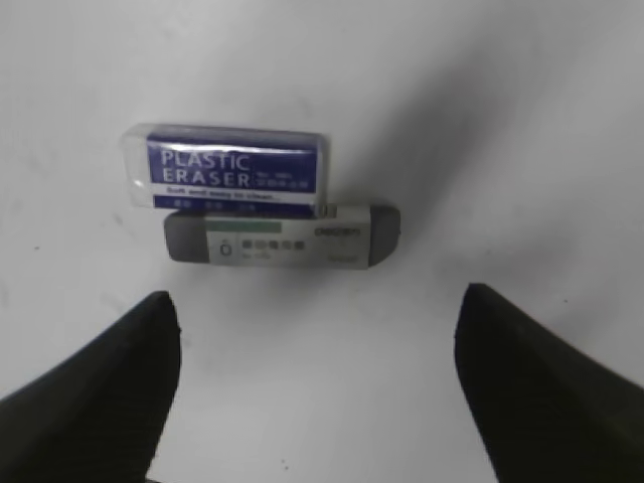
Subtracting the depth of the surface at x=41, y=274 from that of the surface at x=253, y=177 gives -1.1 inches.
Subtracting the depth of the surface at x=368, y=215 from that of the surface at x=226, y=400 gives 1.7 inches.
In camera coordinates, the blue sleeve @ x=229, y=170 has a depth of 5.0 inches.
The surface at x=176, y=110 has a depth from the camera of 5.1 inches.
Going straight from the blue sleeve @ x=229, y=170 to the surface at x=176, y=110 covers 0.9 inches.
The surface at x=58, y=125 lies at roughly 5.2 inches from the camera.
